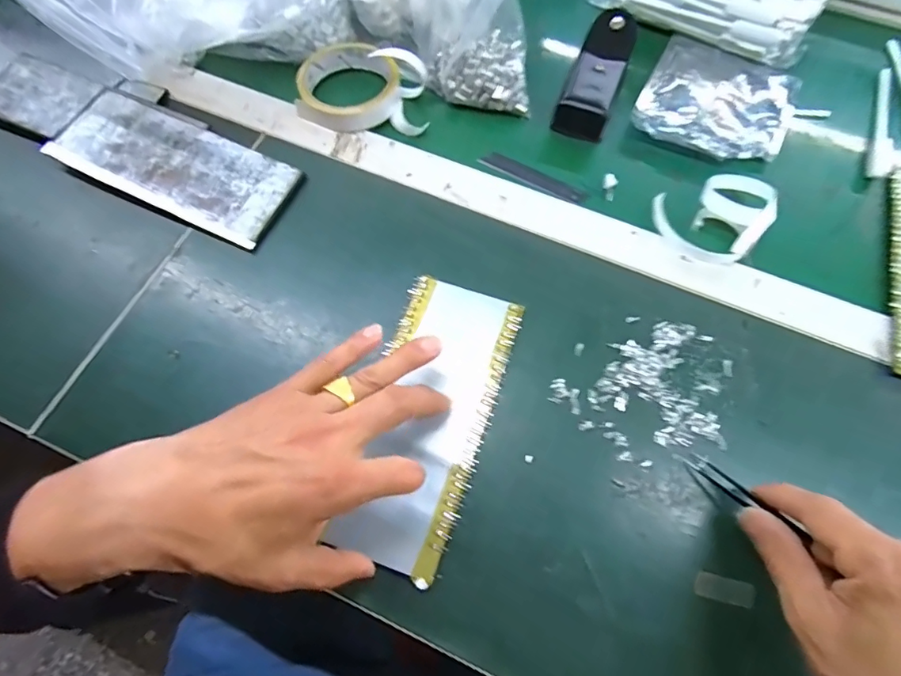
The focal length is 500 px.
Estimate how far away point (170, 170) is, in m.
0.418
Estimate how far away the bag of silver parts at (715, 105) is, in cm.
45.9
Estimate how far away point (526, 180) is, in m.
0.436
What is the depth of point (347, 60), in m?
0.440
